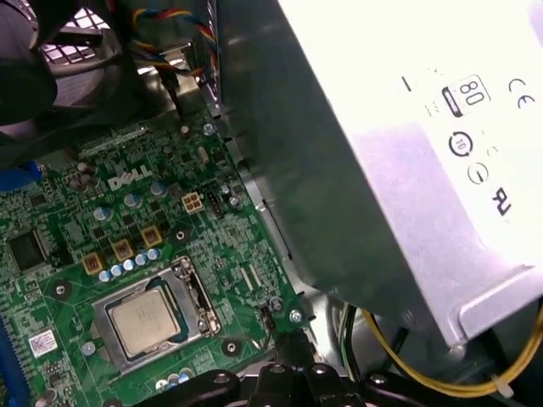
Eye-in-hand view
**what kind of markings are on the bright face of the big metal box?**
small black certification symbols

**Compute the depth of the grey power supply box located at (x=408, y=152) in camera coordinates. (Unit: cm) Digits only.**
8

**Determine the distance from the grey power supply box located at (x=408, y=152) to the surface at (x=398, y=74). (Unit: cm) Digits only.**
2

**Which one is less deep in the scene, the surface at (x=398, y=74) or the cpu located at (x=145, y=315)?**
surface at (x=398, y=74)

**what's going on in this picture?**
it's a close look inside a computer, with a green dell motherboard and its processor next to a big metal power supply, a dark fan at the top left and some cables around.

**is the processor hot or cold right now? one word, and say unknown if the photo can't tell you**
unknown

